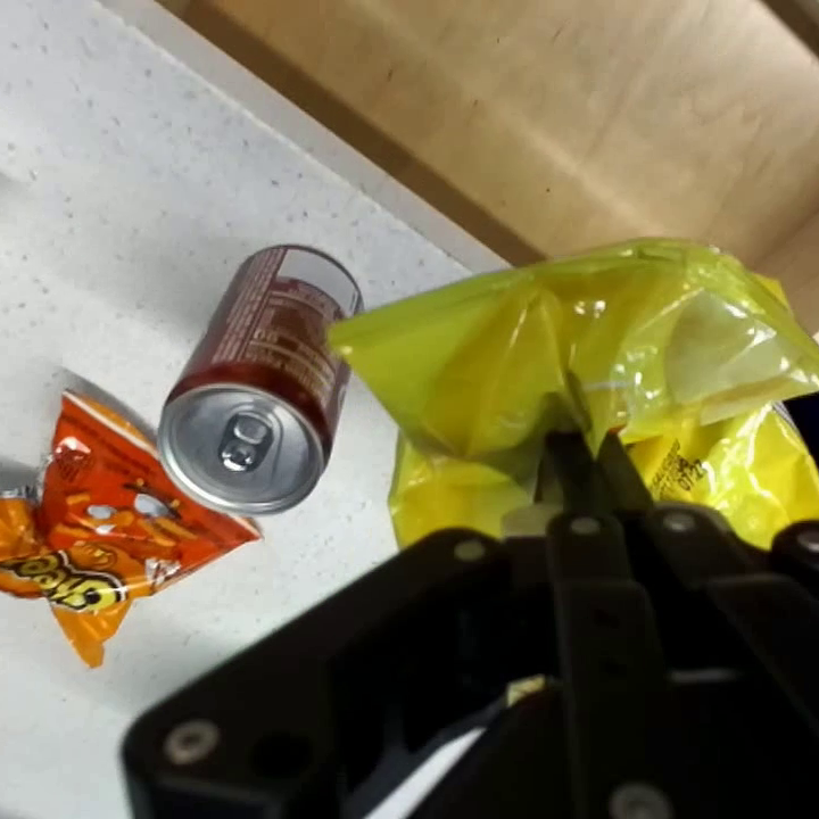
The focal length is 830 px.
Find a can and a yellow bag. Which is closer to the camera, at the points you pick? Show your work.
Can: at (262, 388), depth ≈ 25.6 cm
Yellow bag: at (585, 346), depth ≈ 16.1 cm
Compare the depths: 16.1 < 25.6
Answer: yellow bag
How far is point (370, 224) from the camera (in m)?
0.333
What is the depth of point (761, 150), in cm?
46.2
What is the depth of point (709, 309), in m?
0.158
